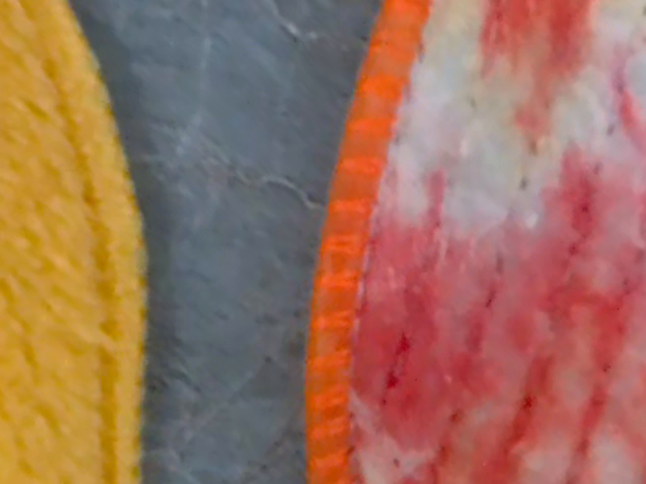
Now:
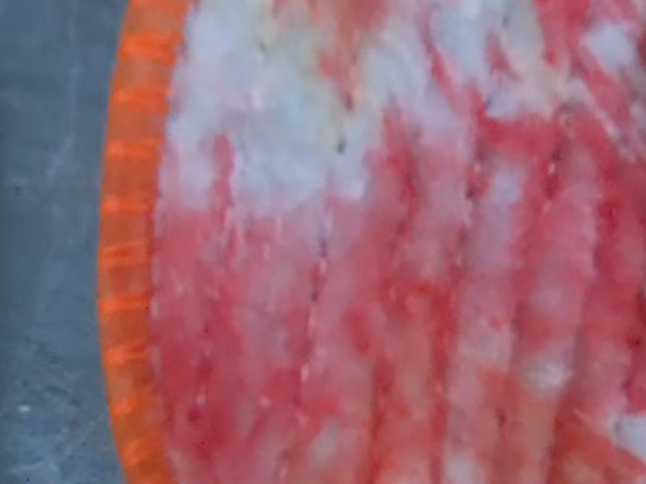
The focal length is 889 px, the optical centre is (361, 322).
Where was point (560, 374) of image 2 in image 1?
out of view
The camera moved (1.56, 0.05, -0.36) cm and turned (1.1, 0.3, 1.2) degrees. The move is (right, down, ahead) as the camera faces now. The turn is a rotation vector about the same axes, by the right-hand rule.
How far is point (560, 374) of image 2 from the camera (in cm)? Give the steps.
In image 1: out of view, so can't triangulate
Depth ~ 9.3 cm
